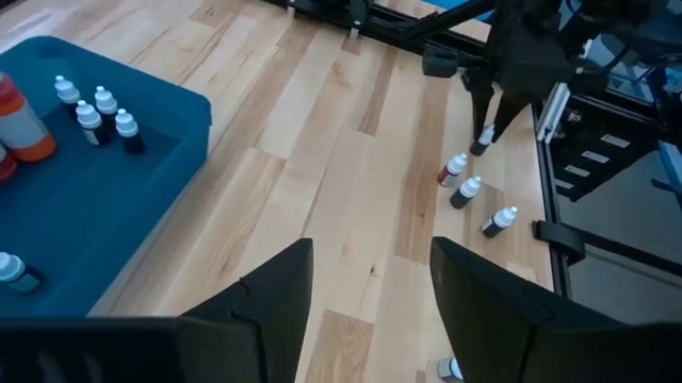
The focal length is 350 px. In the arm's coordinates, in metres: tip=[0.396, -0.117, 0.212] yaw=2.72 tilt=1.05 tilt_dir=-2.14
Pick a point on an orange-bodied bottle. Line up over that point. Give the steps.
Orange-bodied bottle: pixel (27, 138)
Going straight down, the gripper lands: below the picture
Error right in the picture ≈ -0.254 m
Error up in the picture ≈ 0.172 m
Picture right, in the arm's axes = (cos(yaw), sin(yaw)) = (cos(2.72), sin(2.72)) = (-0.912, 0.409)
Picture up, in the arm's axes = (-sin(yaw), cos(yaw)) = (-0.409, -0.912)
Move = error right × picture right + error up × picture up = -0.254 × (-0.912, 0.409) + 0.172 × (-0.409, -0.912) = (0.161, -0.261) m
Target = tip + move = (0.396, -0.117) + (0.161, -0.261) = (0.557, -0.378) m
Length of the move = √(0.161² + (-0.261)²) = 0.307 m
Lined up already (within 0.02 m)? 0.307 ≥ 0.02, so no
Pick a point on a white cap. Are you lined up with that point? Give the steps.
White cap: pixel (88, 116)
Going straight down, the gripper lands: below the picture
Error right in the picture ≈ -0.215 m
Error up in the picture ≈ 0.204 m
Picture right, in the arm's axes = (cos(yaw), sin(yaw)) = (cos(2.72), sin(2.72)) = (-0.912, 0.409)
Picture up, in the arm's axes = (-sin(yaw), cos(yaw)) = (-0.409, -0.912)
Move = error right × picture right + error up × picture up = -0.215 × (-0.912, 0.409) + 0.204 × (-0.409, -0.912) = (0.113, -0.274) m
Target = tip + move = (0.396, -0.117) + (0.113, -0.274) = (0.509, -0.391) m
Length of the move = √(0.113² + (-0.274)²) = 0.296 m
Lined up (within 0.02 m)? 0.296 ≥ 0.02, so no
